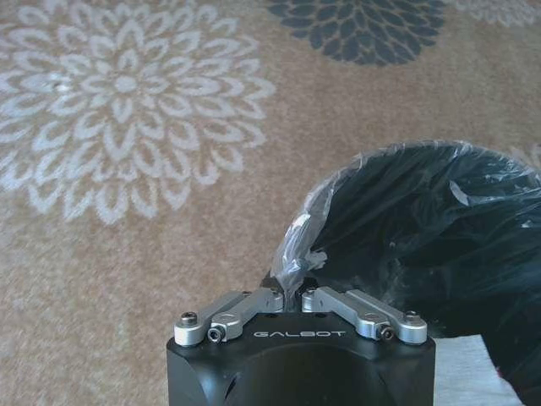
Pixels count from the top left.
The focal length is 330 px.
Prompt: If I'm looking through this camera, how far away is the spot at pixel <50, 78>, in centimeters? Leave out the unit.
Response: 48.7

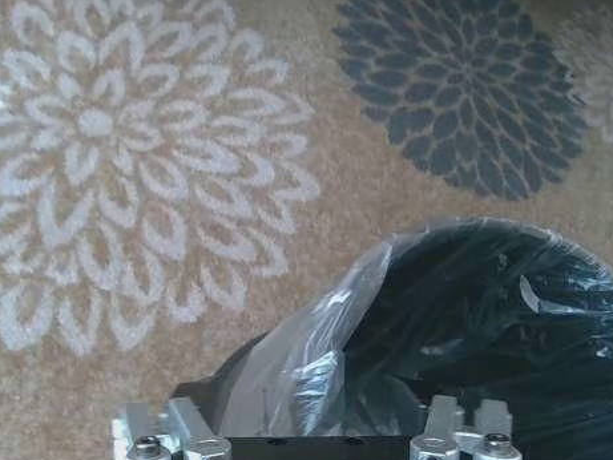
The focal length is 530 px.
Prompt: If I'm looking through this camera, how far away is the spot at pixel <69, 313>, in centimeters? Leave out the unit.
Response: 41.6

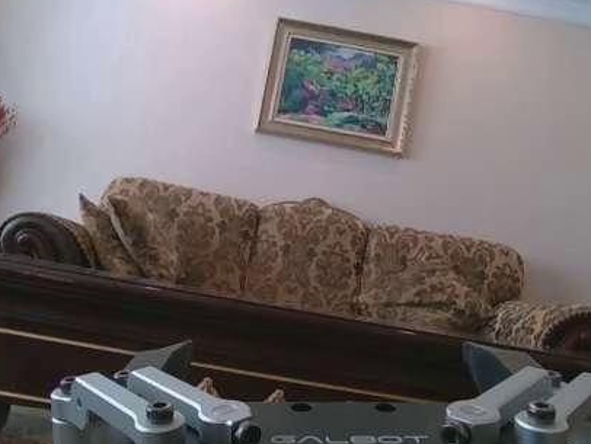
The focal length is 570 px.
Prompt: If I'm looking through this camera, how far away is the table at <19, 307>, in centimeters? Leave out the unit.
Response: 85.9

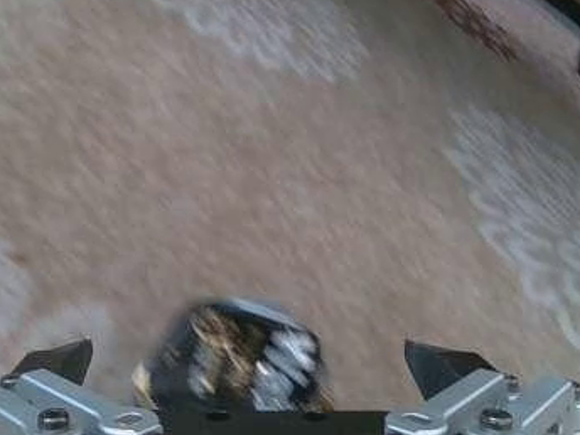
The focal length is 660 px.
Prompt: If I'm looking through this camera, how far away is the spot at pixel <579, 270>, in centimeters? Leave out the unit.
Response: 63.9

